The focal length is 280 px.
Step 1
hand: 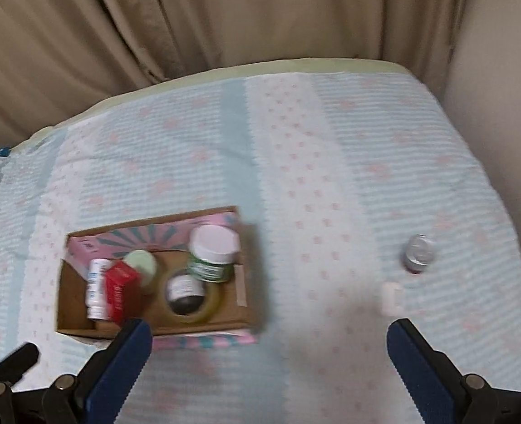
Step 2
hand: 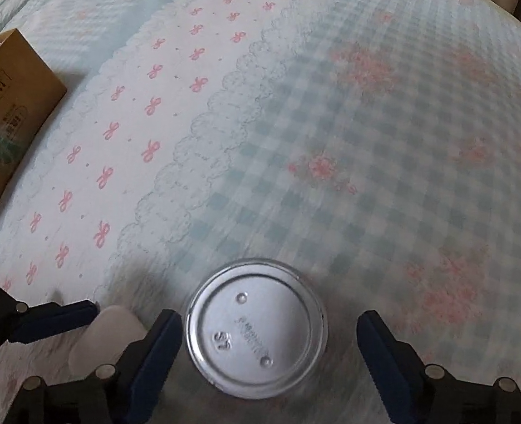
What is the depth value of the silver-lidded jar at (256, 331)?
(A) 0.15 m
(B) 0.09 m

B

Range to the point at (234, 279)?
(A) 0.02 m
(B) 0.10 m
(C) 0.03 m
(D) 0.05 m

B

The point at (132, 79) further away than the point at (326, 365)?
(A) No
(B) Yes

B

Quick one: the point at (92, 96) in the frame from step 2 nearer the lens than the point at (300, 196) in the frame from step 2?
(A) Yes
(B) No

B

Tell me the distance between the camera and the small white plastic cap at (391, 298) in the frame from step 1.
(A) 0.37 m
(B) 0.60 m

A

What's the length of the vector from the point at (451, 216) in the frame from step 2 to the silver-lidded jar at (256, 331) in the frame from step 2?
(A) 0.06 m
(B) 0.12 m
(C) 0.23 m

B

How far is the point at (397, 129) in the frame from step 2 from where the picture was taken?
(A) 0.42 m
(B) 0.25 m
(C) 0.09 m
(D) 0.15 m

D

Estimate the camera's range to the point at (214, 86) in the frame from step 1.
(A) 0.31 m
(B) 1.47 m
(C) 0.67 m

C

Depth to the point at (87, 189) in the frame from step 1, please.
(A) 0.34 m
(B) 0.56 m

B

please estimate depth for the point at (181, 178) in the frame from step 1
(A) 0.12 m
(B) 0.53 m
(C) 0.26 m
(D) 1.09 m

B

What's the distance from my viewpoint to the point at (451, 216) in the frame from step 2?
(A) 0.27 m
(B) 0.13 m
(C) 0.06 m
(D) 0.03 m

B

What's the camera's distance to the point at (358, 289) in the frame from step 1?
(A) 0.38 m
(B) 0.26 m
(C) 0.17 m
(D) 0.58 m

A

